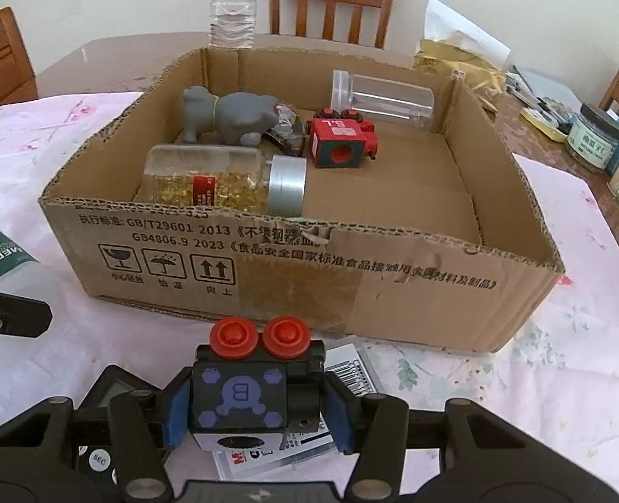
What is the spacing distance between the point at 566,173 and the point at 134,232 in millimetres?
462

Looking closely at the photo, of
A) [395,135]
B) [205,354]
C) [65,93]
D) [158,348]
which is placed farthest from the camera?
[65,93]

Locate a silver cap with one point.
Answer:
(287,186)

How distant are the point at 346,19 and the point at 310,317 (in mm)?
1159

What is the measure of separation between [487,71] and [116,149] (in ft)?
1.50

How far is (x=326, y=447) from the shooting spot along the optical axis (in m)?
0.15

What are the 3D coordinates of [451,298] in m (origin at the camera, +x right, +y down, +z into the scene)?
(0.065, 0.020, 0.165)

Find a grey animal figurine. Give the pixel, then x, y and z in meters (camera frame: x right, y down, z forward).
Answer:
(229, 117), at (-0.054, -0.097, 0.258)

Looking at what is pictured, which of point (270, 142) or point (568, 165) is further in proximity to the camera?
point (568, 165)

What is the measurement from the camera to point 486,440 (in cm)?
7.6

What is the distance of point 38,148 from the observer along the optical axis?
0.981 ft

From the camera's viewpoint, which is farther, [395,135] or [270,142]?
[395,135]

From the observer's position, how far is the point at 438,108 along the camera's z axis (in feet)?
1.11

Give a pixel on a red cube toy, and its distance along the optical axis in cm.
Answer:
[337,142], 26.8 cm

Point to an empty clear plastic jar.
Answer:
(381,99)

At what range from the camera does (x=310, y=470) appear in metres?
0.15

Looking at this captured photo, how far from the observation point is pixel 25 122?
335mm

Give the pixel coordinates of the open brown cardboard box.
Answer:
[376, 266]

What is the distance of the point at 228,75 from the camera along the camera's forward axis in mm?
333

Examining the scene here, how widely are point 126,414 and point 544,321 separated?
25.7 centimetres

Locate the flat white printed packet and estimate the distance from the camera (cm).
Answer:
[314, 451], 15.2 cm

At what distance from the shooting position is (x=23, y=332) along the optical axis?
4.87 inches

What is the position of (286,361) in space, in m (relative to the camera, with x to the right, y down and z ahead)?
(-0.008, 0.038, 0.129)
